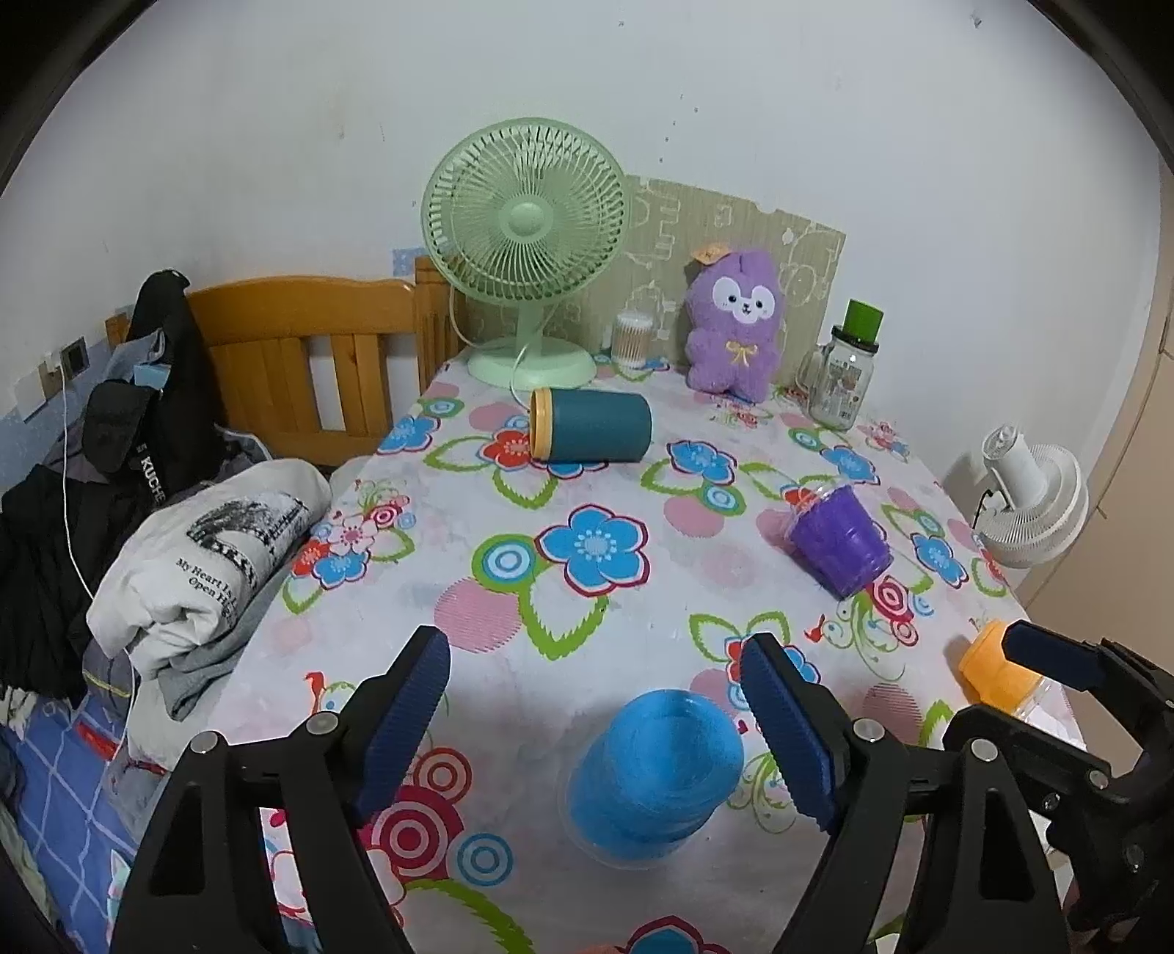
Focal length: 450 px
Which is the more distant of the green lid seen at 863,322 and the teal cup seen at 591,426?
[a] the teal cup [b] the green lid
[b]
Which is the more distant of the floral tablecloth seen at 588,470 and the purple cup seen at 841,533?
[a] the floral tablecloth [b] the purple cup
[a]
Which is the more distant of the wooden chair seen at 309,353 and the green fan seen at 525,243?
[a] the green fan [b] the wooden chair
[b]
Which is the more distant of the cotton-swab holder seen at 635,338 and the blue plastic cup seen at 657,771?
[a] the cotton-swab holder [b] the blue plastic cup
[a]
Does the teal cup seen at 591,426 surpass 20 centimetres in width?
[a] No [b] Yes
[a]
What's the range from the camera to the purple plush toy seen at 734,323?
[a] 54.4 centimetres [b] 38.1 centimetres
[a]
